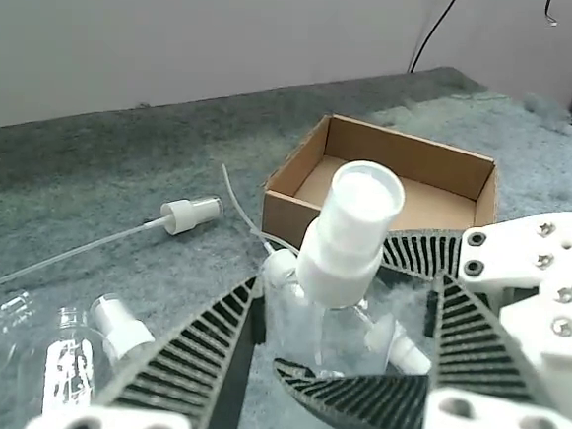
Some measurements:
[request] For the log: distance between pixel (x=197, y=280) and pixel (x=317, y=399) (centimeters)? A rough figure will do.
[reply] 17
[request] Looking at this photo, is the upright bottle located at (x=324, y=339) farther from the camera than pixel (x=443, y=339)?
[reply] yes
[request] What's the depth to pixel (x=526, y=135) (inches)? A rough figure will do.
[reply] 20
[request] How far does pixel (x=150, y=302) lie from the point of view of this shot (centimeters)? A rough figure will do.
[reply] 27
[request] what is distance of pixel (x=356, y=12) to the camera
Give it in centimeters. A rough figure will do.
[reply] 58
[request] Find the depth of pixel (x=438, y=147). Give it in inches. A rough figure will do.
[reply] 16
